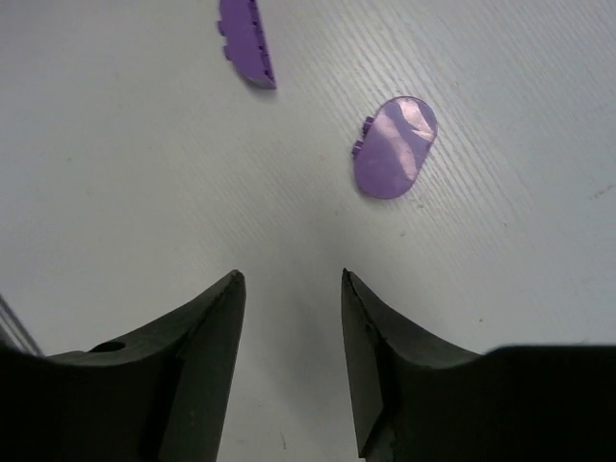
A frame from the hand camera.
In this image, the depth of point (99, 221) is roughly 12.1 in.
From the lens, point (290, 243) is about 11.1 in away.
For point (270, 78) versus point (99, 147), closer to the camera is point (270, 78).
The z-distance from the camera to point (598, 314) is 9.9 in.
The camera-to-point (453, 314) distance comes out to 10.5 in.
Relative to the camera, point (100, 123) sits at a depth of 11.6 in.
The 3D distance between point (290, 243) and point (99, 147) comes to 6.8 in.
